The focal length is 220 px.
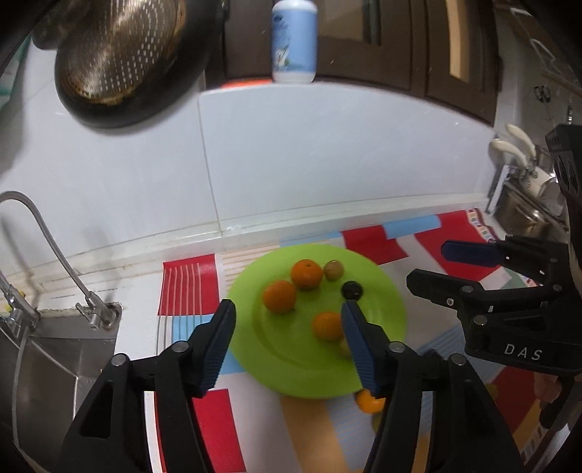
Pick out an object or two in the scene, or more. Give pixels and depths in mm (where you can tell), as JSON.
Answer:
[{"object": "green plate", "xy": [386, 287], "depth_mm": 268}, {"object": "sink", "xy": [55, 349]}]

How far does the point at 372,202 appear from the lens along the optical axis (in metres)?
0.363

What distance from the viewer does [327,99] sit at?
0.238 metres

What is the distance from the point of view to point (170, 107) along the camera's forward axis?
196 millimetres

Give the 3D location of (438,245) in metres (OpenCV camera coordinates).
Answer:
(0.282, -0.003, 0.354)

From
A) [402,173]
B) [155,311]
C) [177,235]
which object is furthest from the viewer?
[402,173]

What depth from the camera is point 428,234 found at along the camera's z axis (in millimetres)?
376

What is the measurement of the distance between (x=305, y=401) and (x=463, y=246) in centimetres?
19.9

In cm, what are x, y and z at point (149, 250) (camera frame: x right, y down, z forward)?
(-21.4, 0.5, 29.7)

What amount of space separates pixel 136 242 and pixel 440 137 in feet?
1.820

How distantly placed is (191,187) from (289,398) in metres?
0.276

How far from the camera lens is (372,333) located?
0.281 ft

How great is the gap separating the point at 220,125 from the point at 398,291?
0.301 meters

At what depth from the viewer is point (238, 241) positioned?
0.327 metres

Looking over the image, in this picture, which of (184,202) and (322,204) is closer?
(184,202)

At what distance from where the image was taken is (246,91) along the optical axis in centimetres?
21.1

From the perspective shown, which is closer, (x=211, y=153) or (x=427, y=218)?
(x=211, y=153)

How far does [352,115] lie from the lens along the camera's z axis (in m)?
0.259
